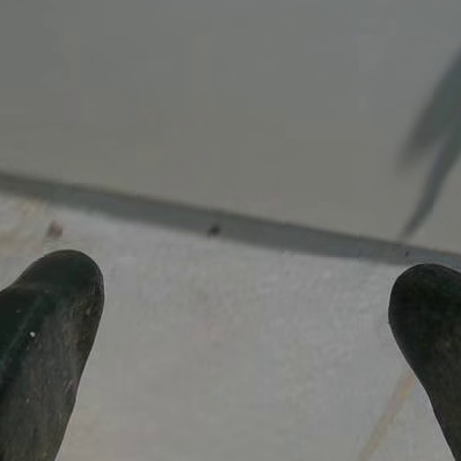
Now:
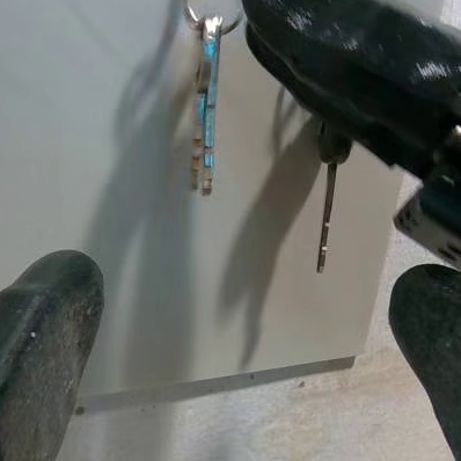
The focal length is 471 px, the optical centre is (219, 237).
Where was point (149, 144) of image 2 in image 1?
out of view
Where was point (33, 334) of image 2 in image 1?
on the gripper
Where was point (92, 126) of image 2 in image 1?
out of view
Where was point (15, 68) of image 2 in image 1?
out of view
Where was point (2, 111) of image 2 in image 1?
out of view
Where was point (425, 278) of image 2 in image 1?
on the gripper
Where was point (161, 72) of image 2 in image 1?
out of view
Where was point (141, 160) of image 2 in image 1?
out of view
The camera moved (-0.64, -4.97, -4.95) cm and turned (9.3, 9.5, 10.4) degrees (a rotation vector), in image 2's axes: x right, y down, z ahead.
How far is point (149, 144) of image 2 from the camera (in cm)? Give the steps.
Same point in image 1: out of view, so can't triangulate
Depth ≈ 17.6 cm
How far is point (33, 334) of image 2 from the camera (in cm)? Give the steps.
Same point in image 1: it moves with the camera, so can't triangulate
Depth ≈ 6.7 cm
